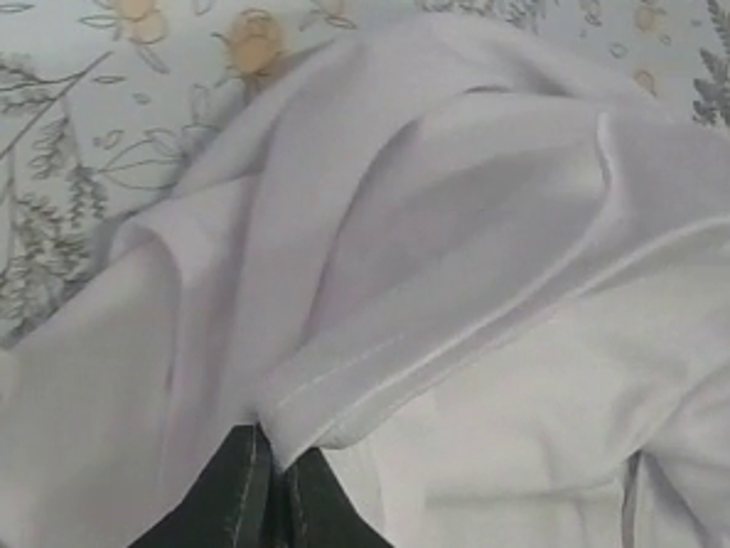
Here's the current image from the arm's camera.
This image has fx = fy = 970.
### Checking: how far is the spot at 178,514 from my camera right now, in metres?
Roughly 0.103m.

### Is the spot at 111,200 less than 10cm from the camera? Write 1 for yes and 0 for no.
0

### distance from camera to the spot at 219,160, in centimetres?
Roughly 27.6cm.

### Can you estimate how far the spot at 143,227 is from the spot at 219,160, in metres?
Roughly 0.030m.

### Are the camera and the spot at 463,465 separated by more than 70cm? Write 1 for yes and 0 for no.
0

